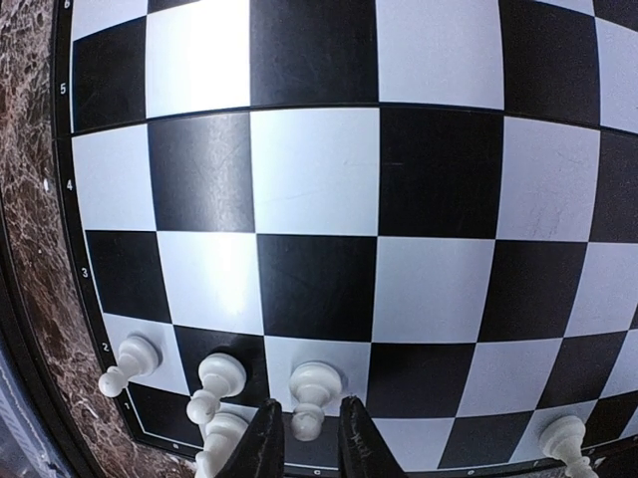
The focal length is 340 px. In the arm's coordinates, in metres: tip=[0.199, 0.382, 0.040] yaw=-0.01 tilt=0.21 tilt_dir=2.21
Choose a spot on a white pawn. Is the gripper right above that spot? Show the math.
White pawn: pixel (316, 383)
Spot straight below the gripper: (311, 413)
Gap right in the picture ≈ 0.002 m
Gap up in the picture ≈ 0.009 m
Picture right, in the arm's axes = (cos(yaw), sin(yaw)) = (cos(-0.01), sin(-0.01)) = (1.000, -0.010)
Picture up, in the arm's axes = (-sin(yaw), cos(yaw)) = (0.010, 1.000)
Move = gap right * picture right + gap up * picture up = 0.002 * (1.000, -0.010) + 0.009 * (0.010, 1.000) = (0.002, 0.009) m
New position = tip + move = (0.199, 0.382) + (0.002, 0.009) = (0.201, 0.391) m
Length of the move = sqrt(0.002^2 + 0.009^2) = 0.009 m
Lined up (within 0.02 m)? 0.009 < 0.02, so yes
